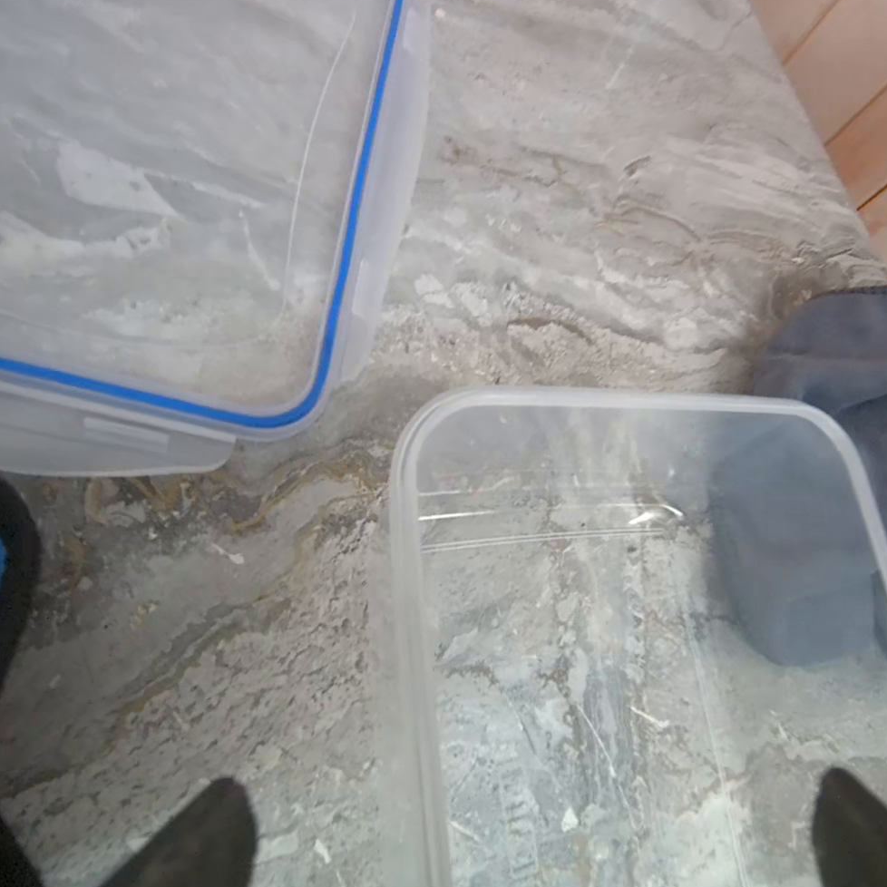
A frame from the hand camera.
Operator: distance left right from fingers to the blue-rimmed lid?
[A] right 151 mm
[B] left 151 mm
Robot: B
Operator: How much farther forward along the gripper's axis is the blue-rimmed lid than the fingertips?
[A] 142 mm
[B] 72 mm
Robot: A
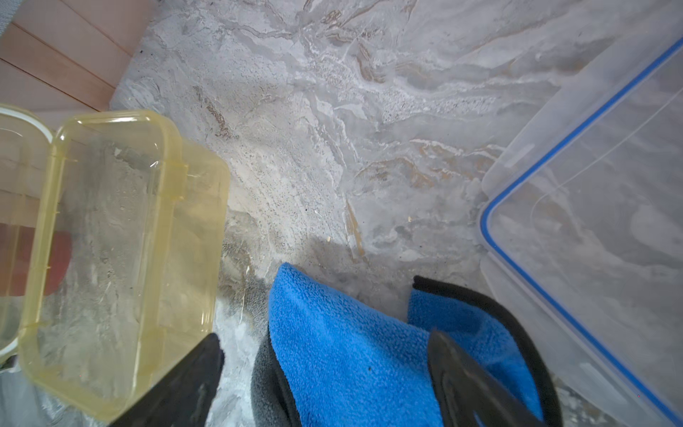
Operator: distance left right from fingers to the blue cloth at column 352, row 356?
Robot: Right 14 mm.
Operator: How much farther forward along the gripper's axis is the blue cloth at column 352, row 356 than the fingertips?
[A] 62 mm
[B] 31 mm
[C] 121 mm
Robot: B
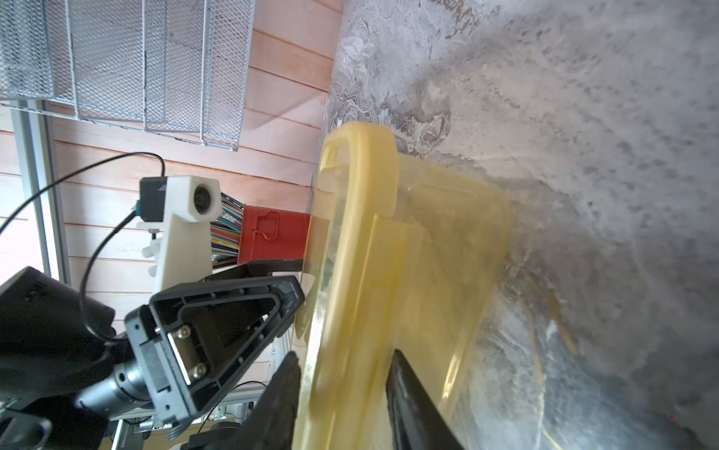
Operator: distance left right from fingers to the yellow lid?
Robot: Right 13 mm.
